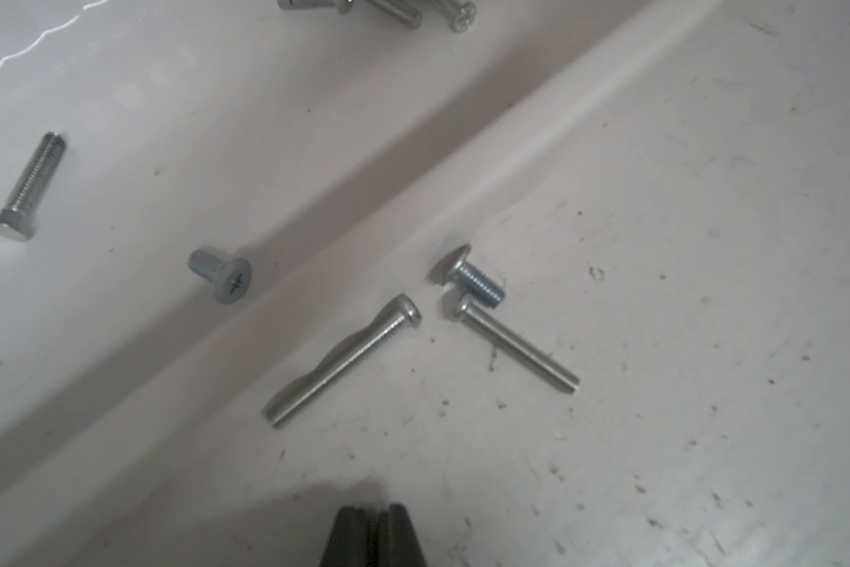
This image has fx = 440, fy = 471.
Looking through the camera, the storage box @ (92, 59) is about 145 millimetres away.
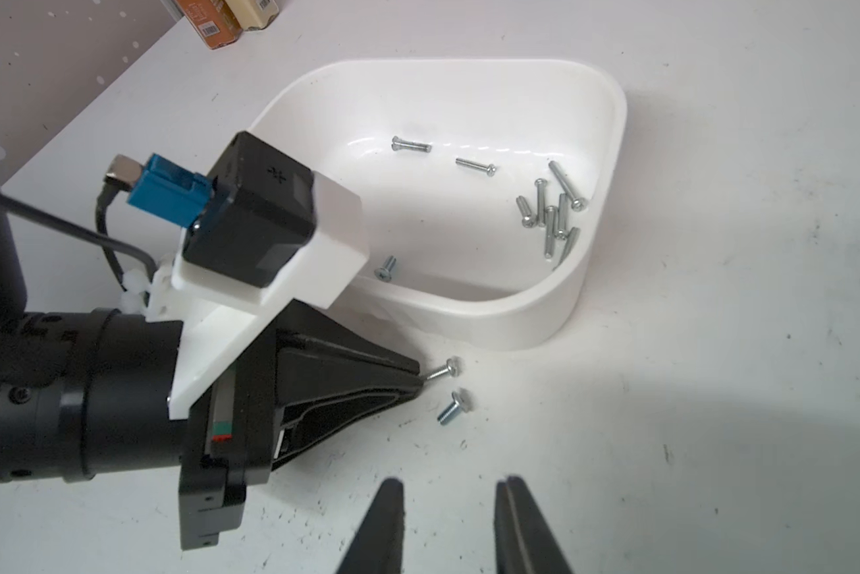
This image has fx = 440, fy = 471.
Looking through the camera, the shallow white plastic storage box @ (502, 326) is about 203 millimetres away.
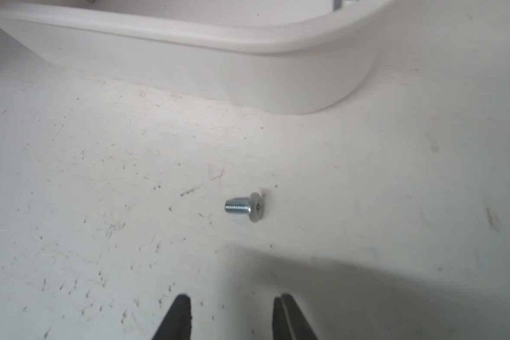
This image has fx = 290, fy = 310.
Looking through the camera, the loose screw is about 132 millimetres away.
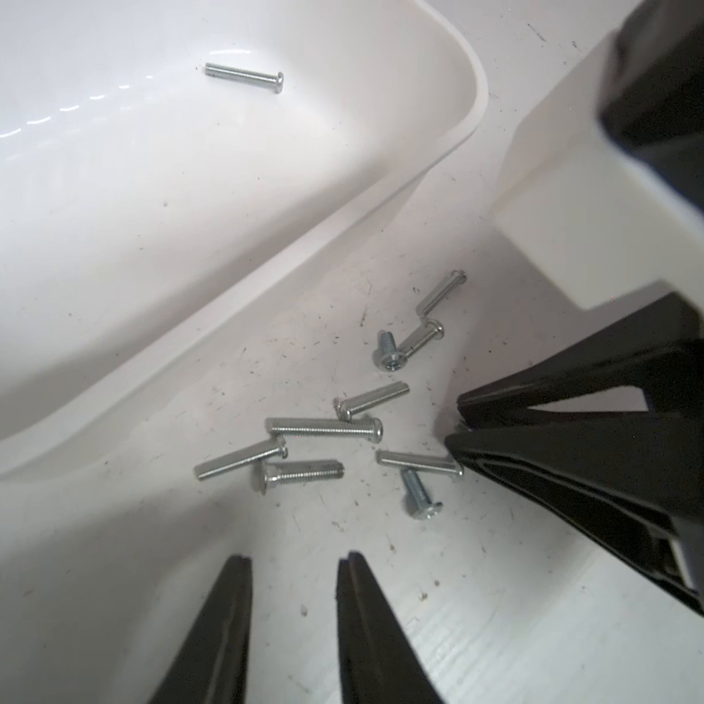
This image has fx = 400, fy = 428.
Looking through the camera, the storage box @ (107, 213) is about 173 millimetres away.
